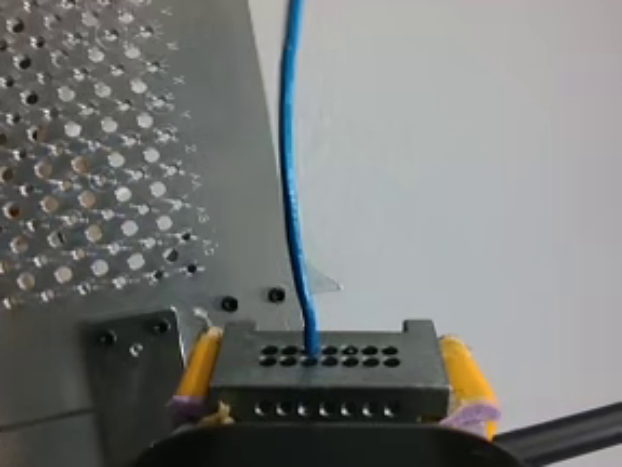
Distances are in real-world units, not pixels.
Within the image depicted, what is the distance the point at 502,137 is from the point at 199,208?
21.4 centimetres

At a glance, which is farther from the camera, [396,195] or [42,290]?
[396,195]

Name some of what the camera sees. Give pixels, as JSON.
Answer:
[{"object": "connector", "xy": [327, 375]}]

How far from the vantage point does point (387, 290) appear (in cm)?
43.3

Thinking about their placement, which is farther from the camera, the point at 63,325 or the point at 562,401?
the point at 562,401

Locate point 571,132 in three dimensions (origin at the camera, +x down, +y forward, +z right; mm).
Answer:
(-71, 464, 185)

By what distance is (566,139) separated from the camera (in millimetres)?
463

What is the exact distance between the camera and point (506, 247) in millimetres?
452

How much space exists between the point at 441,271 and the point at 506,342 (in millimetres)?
72

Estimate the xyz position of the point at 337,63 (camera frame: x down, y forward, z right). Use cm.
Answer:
(-10.8, 41.7, 1.7)

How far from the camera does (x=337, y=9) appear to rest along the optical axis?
417 mm

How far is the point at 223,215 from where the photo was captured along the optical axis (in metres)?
0.394

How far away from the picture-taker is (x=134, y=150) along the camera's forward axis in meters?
0.383

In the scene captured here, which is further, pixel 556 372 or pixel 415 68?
pixel 556 372

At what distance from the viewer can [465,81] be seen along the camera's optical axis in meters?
0.442

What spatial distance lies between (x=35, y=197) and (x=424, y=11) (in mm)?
269

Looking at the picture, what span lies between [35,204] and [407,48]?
0.816 ft

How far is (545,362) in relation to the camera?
0.462 m
